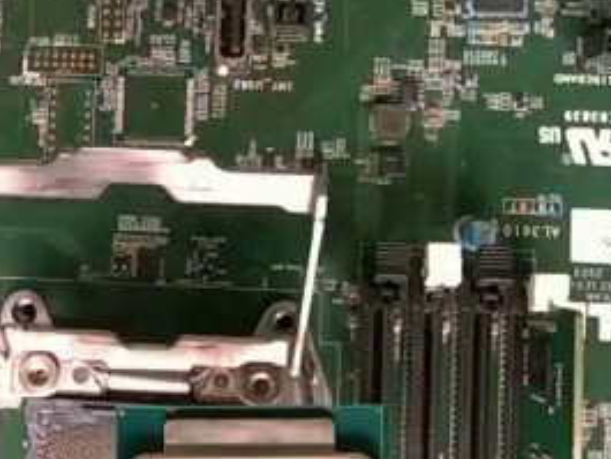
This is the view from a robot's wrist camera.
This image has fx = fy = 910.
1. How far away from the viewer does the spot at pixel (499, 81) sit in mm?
approximately 202 mm
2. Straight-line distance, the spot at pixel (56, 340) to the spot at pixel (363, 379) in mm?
approximately 64 mm
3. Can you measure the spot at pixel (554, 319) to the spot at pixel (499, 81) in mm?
approximately 52 mm
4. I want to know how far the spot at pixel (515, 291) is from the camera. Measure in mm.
approximately 192 mm
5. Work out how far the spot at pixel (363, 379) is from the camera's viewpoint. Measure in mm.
approximately 197 mm
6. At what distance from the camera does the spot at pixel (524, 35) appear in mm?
approximately 202 mm
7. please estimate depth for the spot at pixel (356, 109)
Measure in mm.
approximately 199 mm
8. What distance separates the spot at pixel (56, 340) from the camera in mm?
approximately 181 mm
